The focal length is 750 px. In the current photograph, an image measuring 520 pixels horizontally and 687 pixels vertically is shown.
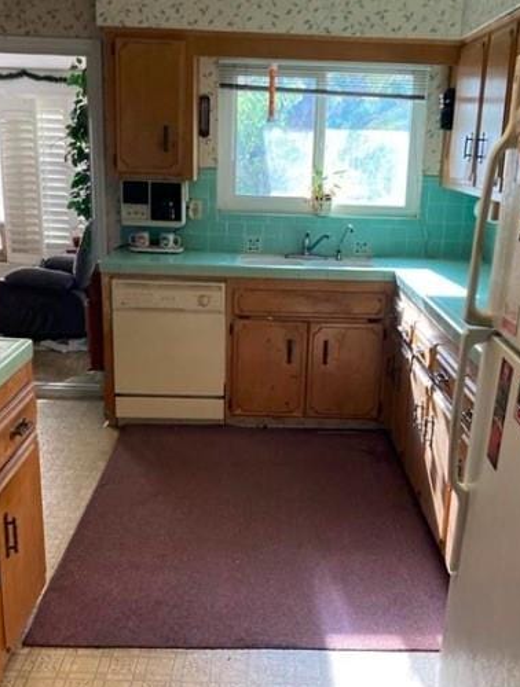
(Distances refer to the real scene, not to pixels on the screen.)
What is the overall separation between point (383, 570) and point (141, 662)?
100 centimetres

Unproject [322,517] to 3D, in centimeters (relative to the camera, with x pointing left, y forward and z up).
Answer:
(-27, 325, -76)

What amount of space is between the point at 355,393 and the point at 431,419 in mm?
1127

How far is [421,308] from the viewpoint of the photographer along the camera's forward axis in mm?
3322

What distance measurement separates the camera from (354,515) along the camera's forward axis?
3267mm

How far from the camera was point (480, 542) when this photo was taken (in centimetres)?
143

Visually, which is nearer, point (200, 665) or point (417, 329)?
point (200, 665)

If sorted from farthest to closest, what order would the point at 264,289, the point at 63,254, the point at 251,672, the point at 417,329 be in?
the point at 63,254 → the point at 264,289 → the point at 417,329 → the point at 251,672

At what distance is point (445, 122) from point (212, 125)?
133 centimetres

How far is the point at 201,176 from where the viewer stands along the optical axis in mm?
4500

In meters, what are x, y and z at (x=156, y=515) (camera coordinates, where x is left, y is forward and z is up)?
(0.45, 3.22, -0.74)

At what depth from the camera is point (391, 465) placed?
12.4 ft

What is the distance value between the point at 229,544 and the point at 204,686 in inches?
31.9

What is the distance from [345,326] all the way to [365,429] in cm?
62

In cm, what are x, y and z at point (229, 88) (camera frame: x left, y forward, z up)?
(18, 441, 148)

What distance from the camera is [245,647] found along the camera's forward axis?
239 cm

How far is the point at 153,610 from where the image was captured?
8.41ft

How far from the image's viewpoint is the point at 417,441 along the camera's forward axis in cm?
334

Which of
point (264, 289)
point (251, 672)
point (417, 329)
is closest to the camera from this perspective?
point (251, 672)

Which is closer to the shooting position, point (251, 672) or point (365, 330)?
point (251, 672)

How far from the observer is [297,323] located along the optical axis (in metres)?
4.08

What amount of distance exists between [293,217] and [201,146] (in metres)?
0.68

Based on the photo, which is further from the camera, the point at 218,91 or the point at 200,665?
the point at 218,91
